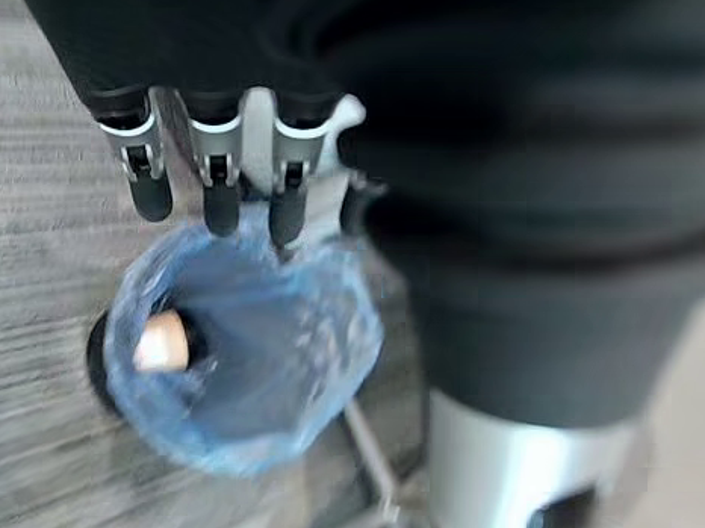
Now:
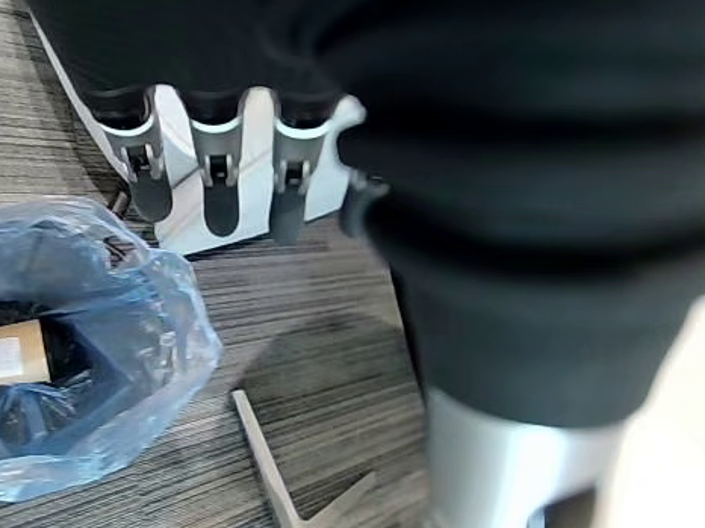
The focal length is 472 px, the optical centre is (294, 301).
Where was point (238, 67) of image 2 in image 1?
on the gripper
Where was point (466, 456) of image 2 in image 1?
on the gripper
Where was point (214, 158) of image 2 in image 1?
on the gripper
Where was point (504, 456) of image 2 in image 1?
on the gripper
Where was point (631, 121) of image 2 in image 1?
on the gripper
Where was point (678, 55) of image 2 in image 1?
on the gripper
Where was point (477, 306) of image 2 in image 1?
on the gripper
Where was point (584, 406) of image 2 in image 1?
on the gripper
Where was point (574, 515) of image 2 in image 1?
on the gripper
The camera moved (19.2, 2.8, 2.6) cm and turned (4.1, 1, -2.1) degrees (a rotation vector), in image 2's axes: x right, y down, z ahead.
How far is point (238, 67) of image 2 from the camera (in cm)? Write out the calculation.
Match in image 1: it moves with the camera, so can't triangulate
Depth ≈ 8.6 cm
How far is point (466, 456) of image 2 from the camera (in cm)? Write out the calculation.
Match in image 1: it moves with the camera, so can't triangulate
Depth ≈ 7.7 cm
